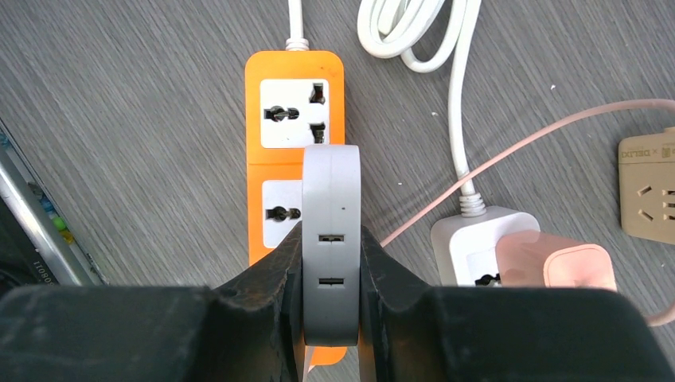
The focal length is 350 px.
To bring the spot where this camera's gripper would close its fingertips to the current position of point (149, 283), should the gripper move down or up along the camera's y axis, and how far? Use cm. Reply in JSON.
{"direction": "down", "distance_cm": 3.7}

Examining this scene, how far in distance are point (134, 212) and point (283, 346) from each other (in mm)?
159

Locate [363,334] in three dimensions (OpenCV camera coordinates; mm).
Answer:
(7, 42, 102)

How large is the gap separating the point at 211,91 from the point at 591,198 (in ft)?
0.77

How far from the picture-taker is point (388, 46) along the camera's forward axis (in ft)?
0.56

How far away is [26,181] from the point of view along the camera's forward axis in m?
0.20

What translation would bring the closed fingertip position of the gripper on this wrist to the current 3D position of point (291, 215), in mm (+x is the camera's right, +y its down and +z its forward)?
(-21, -5, 22)

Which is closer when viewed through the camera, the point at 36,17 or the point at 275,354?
the point at 275,354

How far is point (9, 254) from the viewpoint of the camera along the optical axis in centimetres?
19.0

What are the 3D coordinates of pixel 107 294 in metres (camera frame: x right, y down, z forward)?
(-0.023, 0.010, 0.033)

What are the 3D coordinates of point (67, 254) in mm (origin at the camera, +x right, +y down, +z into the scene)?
(-160, 37, 201)

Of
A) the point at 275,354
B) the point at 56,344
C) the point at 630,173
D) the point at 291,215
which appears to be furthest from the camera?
the point at 630,173

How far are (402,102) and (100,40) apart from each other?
0.579 feet

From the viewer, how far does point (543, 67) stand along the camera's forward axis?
0.20 m

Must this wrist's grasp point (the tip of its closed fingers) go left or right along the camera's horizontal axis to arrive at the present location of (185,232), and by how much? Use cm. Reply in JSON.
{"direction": "left", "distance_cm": 8.7}

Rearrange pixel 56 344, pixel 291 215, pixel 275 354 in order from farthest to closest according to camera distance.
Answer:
pixel 291 215, pixel 275 354, pixel 56 344

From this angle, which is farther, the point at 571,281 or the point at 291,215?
the point at 291,215

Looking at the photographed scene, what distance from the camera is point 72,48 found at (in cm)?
19.4

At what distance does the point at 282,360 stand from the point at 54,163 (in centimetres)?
19.9

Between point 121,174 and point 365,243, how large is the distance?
6.32 inches

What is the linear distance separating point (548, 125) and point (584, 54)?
0.05m

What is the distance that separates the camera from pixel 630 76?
204 millimetres

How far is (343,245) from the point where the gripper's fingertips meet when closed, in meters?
0.05

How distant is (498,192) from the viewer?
20.5 cm

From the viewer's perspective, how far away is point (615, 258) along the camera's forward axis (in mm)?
209

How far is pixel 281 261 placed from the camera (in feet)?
0.33

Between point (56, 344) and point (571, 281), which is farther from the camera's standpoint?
point (571, 281)
